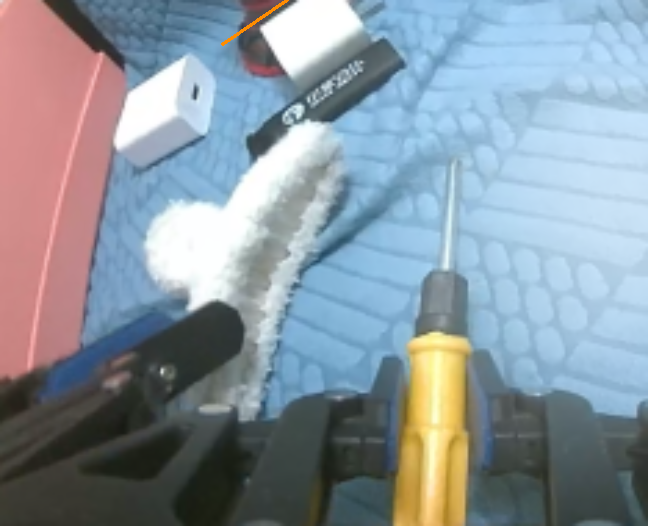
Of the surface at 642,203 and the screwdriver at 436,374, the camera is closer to the screwdriver at 436,374.
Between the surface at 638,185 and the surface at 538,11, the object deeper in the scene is the surface at 538,11.
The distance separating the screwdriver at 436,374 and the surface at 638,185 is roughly 10 centimetres.
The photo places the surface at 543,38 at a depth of 21 centimetres.
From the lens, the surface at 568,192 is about 17 centimetres away.
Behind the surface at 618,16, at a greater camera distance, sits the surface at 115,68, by 20 centimetres.
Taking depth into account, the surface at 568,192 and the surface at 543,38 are 8 centimetres apart.
